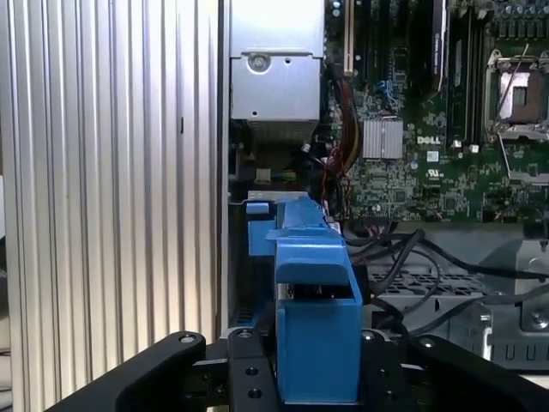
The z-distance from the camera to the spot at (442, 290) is 32.9cm.
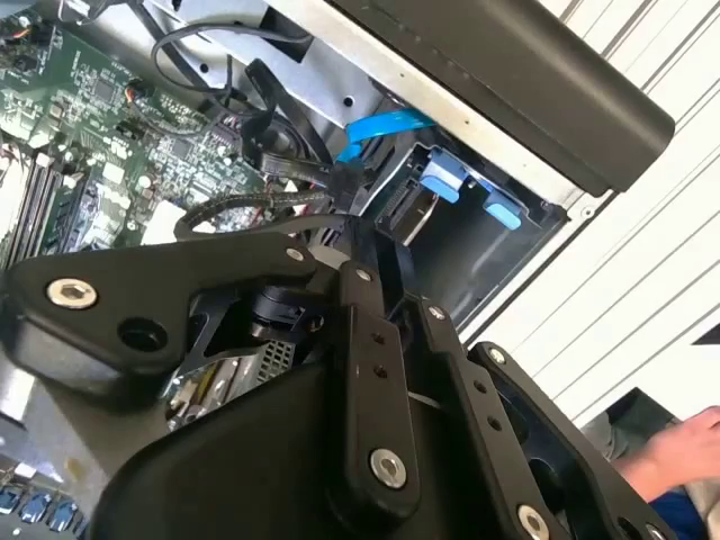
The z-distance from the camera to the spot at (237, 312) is 10.5cm.
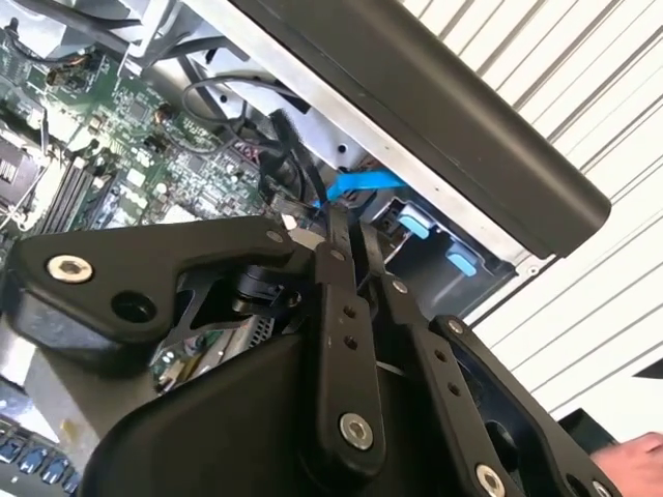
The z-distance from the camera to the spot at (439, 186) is 17.3cm.
